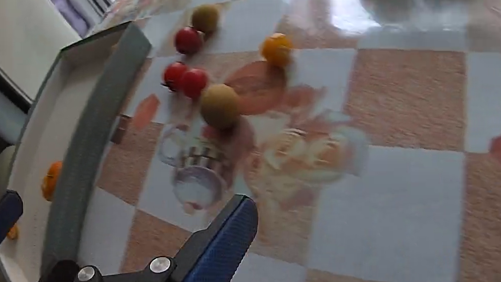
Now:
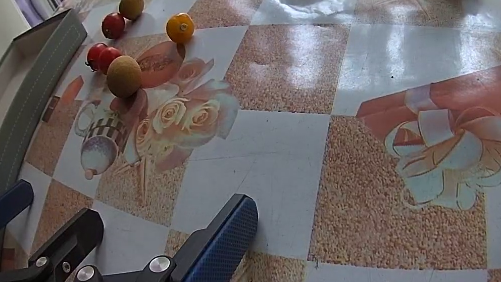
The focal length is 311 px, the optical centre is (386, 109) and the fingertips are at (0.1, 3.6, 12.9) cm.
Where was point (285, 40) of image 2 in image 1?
[401, 68]
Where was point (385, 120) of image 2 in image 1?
out of view
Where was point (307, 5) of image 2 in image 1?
[412, 26]
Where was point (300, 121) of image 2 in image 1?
[434, 158]
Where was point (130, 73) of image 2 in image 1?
[231, 102]
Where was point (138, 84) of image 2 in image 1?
[236, 111]
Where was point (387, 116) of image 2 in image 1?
out of view
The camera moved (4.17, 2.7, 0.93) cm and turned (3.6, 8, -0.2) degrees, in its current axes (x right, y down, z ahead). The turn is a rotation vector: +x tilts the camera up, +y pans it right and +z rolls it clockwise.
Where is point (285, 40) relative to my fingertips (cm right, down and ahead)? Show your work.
Match in image 1: (401, 68)
Lens distortion: too large to triangulate
Depth ≈ 16.8 cm
Right of the camera ≈ -5.8 cm
Down from the camera ≈ -3.9 cm
Offset = (right, down, depth) - fingertips = (-5.8, -3.9, 16.8) - (0.1, 3.6, 12.9) = (-5.9, -7.5, 3.9) cm
Between the fingers? no
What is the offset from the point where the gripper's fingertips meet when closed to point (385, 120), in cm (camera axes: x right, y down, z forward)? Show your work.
Match in image 1: out of view, so can't triangulate
Depth ≈ 13.6 cm
Right of the camera = (x - centre x) * depth / focal length = (385 - 386) * 13.6 / 311 = 0.0 cm
Down from the camera = (y - centre y) * depth / focal length = (120 - 109) * 13.6 / 311 = 0.5 cm
Offset = (right, down, depth) - fingertips = (0.0, 0.5, 13.6) - (0.1, 3.6, 12.9) = (-0.1, -3.1, 0.7) cm
Between the fingers? no
